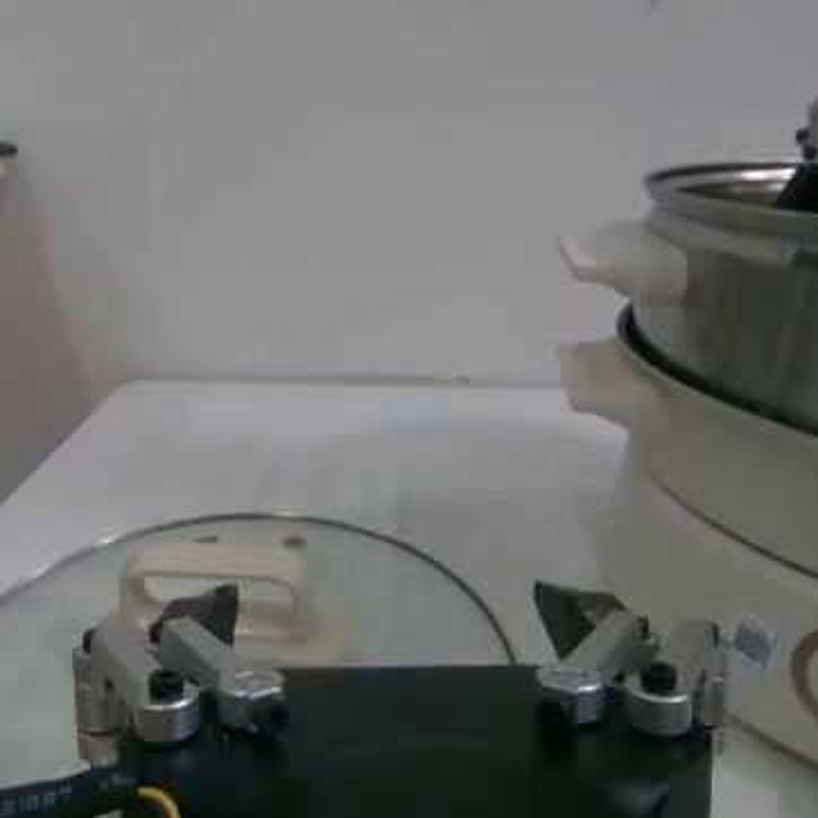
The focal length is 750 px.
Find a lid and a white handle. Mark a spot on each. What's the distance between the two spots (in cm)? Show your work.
Lid: at (322, 611), depth: about 35.4 cm
White handle: at (618, 256), depth: about 31.3 cm
Difference in the image plane: about 20.4 cm
Depth difference = 35.4 - 31.3 = 4.1 cm
Distance = sqrt(difference in the image plane^2 + depth difference^2) = sqrt(20.4^2 + 4.1^2) = 20.8 cm
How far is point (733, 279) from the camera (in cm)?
27.3
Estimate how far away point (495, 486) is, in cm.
53.0
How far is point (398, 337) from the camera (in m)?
0.701
